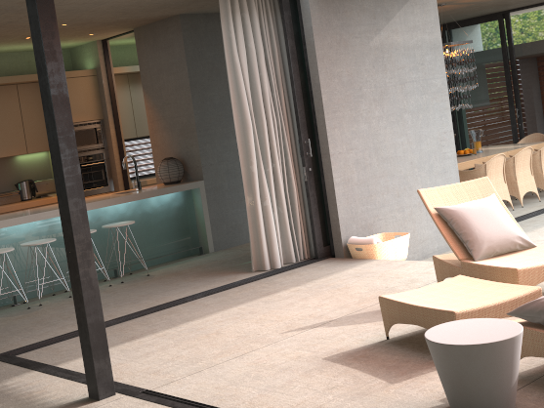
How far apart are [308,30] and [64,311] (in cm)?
375

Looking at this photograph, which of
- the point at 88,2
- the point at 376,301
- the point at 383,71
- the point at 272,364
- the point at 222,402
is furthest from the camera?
the point at 383,71

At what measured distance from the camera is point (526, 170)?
13.0 m

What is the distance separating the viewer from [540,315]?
15.2 feet

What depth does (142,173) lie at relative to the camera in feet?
43.8

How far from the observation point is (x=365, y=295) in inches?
286

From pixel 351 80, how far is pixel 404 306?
13.7 feet

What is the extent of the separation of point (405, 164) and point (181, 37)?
3122 mm

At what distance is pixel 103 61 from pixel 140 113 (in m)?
1.13

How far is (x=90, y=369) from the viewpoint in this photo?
5.28 metres

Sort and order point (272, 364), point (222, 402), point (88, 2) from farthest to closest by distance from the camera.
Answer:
1. point (88, 2)
2. point (272, 364)
3. point (222, 402)

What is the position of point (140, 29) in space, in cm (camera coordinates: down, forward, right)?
(-226, 1103, -171)

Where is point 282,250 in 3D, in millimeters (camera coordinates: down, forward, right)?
(487, 9127, 110)

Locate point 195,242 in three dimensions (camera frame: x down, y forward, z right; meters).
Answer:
(0.48, 10.72, -0.95)

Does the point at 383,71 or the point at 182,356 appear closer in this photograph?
the point at 182,356

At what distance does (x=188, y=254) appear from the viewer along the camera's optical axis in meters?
10.6

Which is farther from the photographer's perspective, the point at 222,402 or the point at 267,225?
the point at 267,225

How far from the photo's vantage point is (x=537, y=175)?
13395mm

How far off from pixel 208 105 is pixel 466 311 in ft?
20.1

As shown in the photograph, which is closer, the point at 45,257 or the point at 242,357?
the point at 242,357

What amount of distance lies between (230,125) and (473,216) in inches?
186

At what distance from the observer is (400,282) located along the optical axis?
24.8ft

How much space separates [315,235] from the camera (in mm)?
9138
